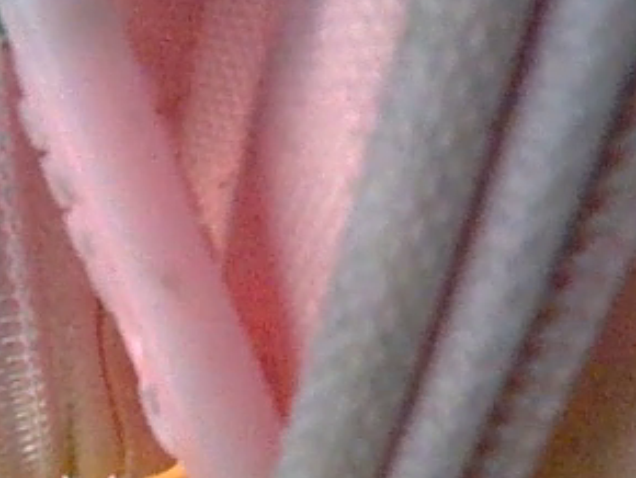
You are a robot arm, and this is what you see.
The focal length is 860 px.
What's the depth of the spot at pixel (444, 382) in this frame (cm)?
Around 5.5 centimetres.
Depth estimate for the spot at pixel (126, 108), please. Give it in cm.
Somewhere near 5.9 centimetres.
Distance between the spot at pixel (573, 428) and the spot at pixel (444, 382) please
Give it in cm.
2.6 centimetres or so.
